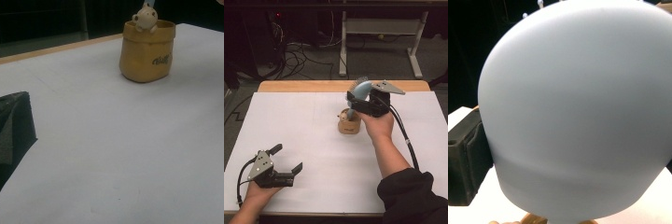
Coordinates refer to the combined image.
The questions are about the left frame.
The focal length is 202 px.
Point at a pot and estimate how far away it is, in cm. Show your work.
Pixel: (148, 51)
Edges: (143, 82), (149, 30)
Size in pixels = sqrt((149 - 143)**2 + (82 - 30)**2) = 52 px
Actual size ~ 7.2 cm
Distance = focal length * actual size / size in pixels = 202 * 7.2 / 52 = 28.0 cm
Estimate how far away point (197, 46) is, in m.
0.459
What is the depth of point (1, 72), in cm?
32.8
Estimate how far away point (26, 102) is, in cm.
8.3
